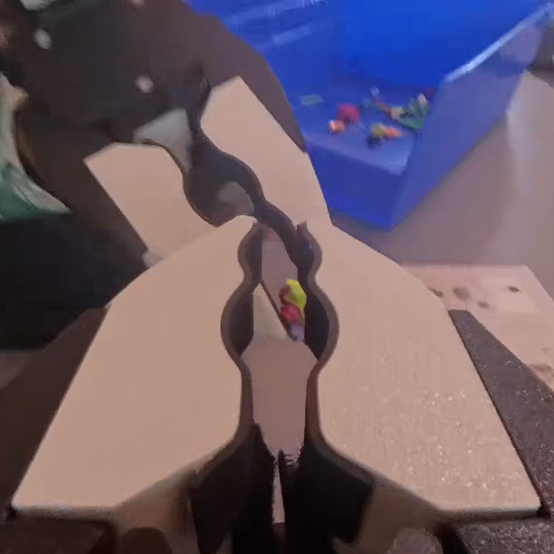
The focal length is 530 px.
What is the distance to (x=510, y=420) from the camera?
2.97 inches

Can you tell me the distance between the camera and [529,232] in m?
0.341

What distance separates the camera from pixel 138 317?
94mm

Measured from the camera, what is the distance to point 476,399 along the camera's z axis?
0.079 metres

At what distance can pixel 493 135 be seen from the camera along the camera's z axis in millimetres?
457

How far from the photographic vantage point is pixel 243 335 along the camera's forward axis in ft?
0.342

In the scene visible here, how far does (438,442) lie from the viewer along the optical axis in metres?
0.073

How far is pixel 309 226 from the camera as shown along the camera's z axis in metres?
0.120
